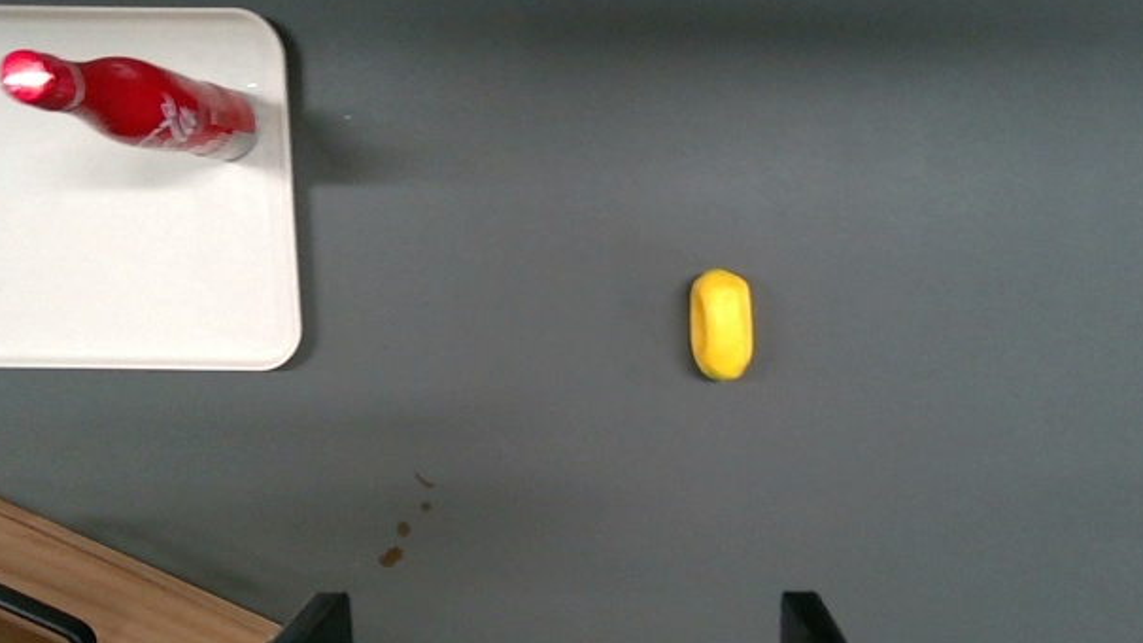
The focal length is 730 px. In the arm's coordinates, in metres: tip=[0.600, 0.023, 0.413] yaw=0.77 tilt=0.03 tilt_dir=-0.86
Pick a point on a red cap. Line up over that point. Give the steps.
Red cap: pixel (38, 80)
Where the gripper would land: (594, 338)
Gap right in the picture ~ -0.276 m
Gap up in the picture ~ 0.164 m
Picture right, in the arm's axes = (cos(yaw), sin(yaw)) = (cos(0.77), sin(0.77)) = (0.718, 0.696)
Picture up, in the arm's axes = (-sin(yaw), cos(yaw)) = (-0.696, 0.718)
Move = gap right * picture right + gap up * picture up = -0.276 * (0.718, 0.696) + 0.164 * (-0.696, 0.718) = (-0.312, -0.074) m
Target = tip + move = (0.600, 0.023) + (-0.312, -0.074) = (0.288, -0.051) m
Length of the move = sqrt((-0.312)**2 + (-0.074)**2) = 0.321 m
Lined up before moving (within 0.02 m)? 0.321 >= 0.02, so no
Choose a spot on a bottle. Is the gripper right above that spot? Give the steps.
Bottle: pixel (144, 104)
Where the gripper would land: (594, 338)
Gap right in the picture ~ -0.256 m
Gap up in the picture ~ 0.160 m
Picture right, in the arm's axes = (cos(yaw), sin(yaw)) = (cos(0.77), sin(0.77)) = (0.718, 0.696)
Picture up, in the arm's axes = (-sin(yaw), cos(yaw)) = (-0.696, 0.718)
Move = gap right * picture right + gap up * picture up = -0.256 * (0.718, 0.696) + 0.160 * (-0.696, 0.718) = (-0.295, -0.063) m
Target = tip + move = (0.600, 0.023) + (-0.295, -0.063) = (0.305, -0.040) m
Length of the move = sqrt((-0.295)**2 + (-0.063)**2) = 0.302 m
Lined up (within 0.02 m)? 0.302 >= 0.02, so no
